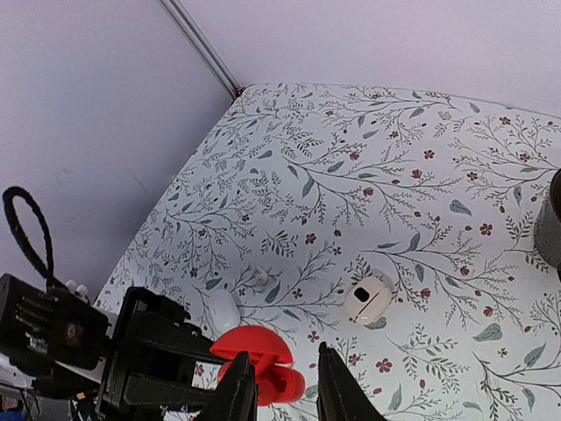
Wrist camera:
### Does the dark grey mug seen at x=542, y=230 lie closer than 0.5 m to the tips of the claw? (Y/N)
Y.

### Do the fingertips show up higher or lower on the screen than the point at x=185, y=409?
Higher.

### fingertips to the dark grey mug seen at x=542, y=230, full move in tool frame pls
Right 0.281 m, down 0.034 m, forward 0.140 m.

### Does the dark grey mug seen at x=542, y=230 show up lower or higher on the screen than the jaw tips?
Higher.

